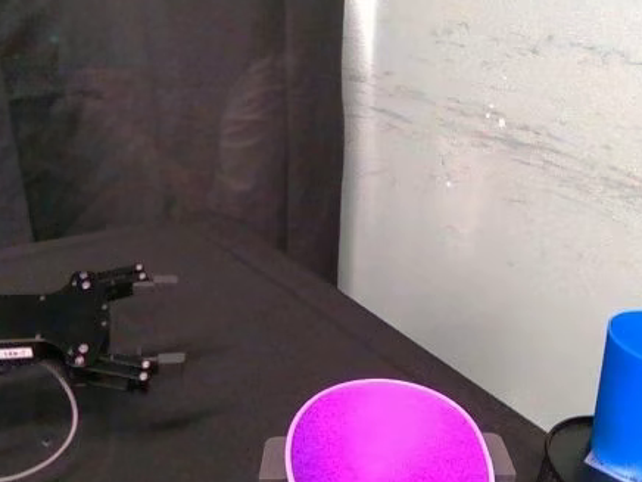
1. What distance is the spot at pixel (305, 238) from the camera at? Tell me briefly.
103.8 cm or so.
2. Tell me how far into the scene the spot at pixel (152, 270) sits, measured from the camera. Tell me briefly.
74.3 cm or so.
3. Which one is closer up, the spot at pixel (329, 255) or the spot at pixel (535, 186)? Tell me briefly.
The spot at pixel (535, 186), it seems.
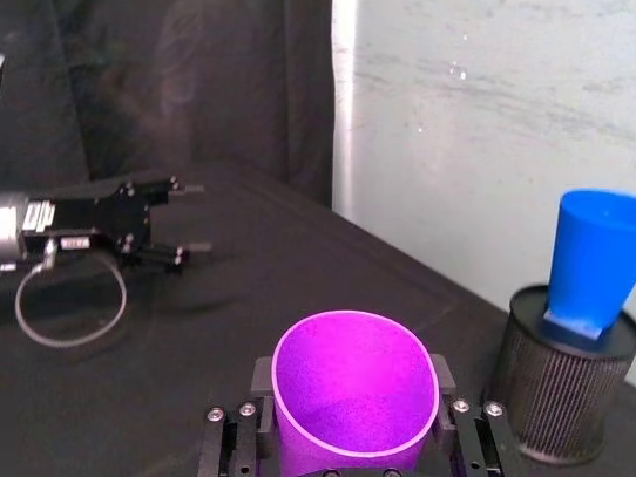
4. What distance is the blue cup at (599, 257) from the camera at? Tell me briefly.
28.4 cm or so.
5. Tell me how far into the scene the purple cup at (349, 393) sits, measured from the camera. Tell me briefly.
17.2 cm or so.
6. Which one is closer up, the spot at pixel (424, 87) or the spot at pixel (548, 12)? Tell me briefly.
The spot at pixel (548, 12), it seems.
